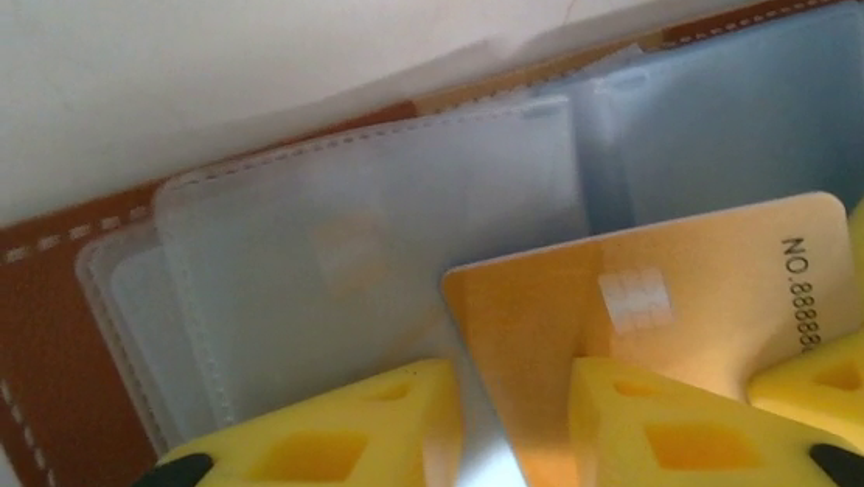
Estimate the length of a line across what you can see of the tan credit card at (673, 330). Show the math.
Physical span ~ 5.4 cm
Opposite edges: (498, 408), (850, 252)
Span in pixels = sqrt((850 - 498)**2 + (408 - 252)**2) = 385 px
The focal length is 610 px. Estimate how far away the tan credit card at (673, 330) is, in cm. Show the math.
Depth = focal length * physical span / span in pixels = 610 * 5.4 / 385 = 8.6 cm
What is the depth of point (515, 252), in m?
0.09
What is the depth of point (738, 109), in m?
0.10
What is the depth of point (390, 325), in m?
0.09
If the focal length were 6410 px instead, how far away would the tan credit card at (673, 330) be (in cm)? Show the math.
Depth = focal length * physical span / span in pixels = 6410 * 5.4 / 385 = 89.9 cm
